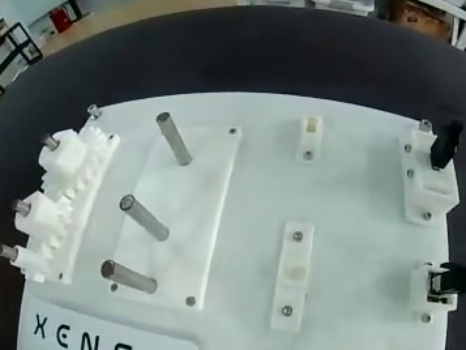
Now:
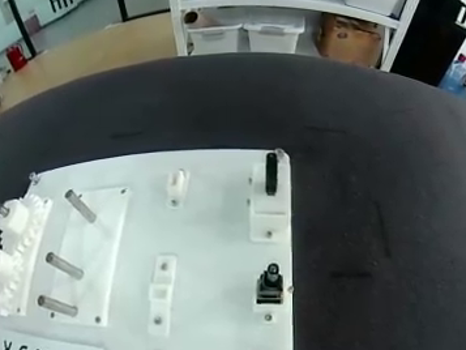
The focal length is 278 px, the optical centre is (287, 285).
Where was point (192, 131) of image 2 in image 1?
[312, 80]
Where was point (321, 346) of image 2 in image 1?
out of view
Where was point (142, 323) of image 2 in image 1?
[260, 311]
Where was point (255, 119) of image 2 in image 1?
[384, 82]
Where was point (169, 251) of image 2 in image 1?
[302, 217]
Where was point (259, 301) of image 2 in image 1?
[429, 298]
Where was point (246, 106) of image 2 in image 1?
[370, 67]
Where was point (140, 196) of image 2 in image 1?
[255, 142]
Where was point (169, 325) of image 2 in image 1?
[300, 318]
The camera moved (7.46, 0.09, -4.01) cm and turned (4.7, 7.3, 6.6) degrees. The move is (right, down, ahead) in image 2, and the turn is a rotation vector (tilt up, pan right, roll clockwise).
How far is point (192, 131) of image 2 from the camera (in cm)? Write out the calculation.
Match in image 1: (312, 80)
Lens distortion: too large to triangulate
Estimated depth: about 23.9 cm
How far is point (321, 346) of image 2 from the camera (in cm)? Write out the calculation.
Match in image 1: out of view, so can't triangulate
Estimated depth: about 19.9 cm
